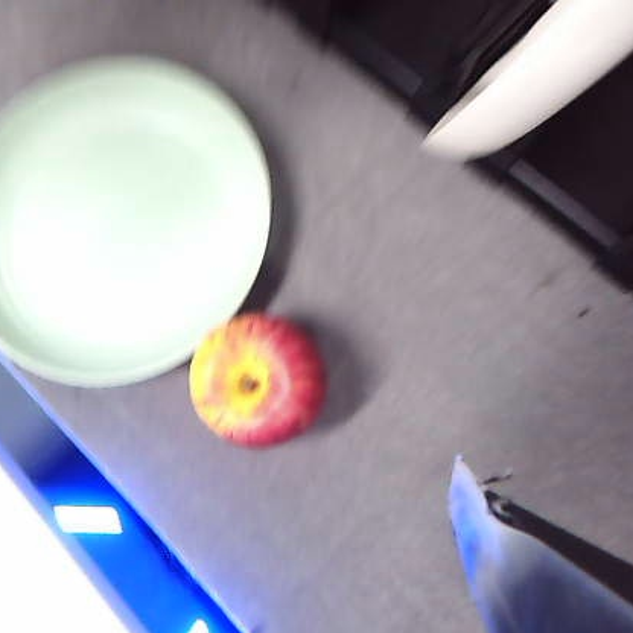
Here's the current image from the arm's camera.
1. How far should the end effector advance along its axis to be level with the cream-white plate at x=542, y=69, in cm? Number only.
15.4
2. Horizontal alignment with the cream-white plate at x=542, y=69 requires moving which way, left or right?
right
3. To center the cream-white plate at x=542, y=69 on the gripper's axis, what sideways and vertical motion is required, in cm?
right by 11.6, up by 8.1
